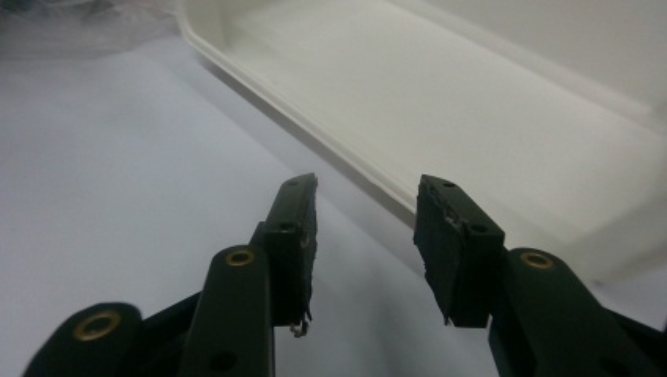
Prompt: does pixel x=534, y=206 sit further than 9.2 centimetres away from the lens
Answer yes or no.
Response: Yes

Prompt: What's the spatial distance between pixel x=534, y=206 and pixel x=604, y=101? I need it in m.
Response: Roughly 0.121 metres

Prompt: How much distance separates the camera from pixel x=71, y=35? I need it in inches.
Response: Roughly 8.9 inches

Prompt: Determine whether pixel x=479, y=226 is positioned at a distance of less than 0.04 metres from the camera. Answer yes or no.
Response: No

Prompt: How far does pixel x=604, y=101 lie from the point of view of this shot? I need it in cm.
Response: Roughly 23.2 centimetres

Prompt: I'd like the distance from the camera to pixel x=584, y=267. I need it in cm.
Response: Roughly 15.5 centimetres

